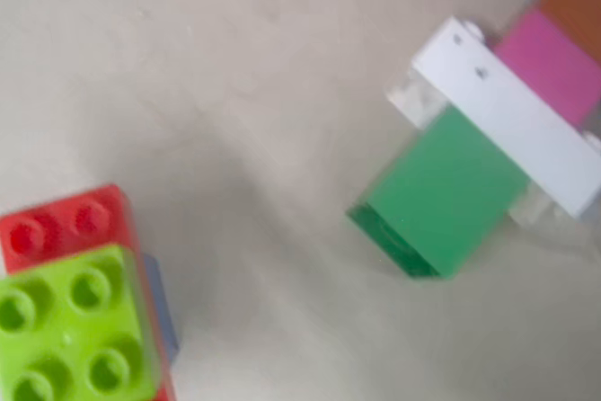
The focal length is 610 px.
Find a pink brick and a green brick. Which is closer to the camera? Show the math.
Pink brick: pixel (537, 49), depth ≈ 18.3 cm
Green brick: pixel (64, 315), depth ≈ 13.0 cm
Comparison: 13.0 < 18.3
Answer: green brick
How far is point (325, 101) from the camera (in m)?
0.21
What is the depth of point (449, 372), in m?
0.20
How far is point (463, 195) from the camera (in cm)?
17.8
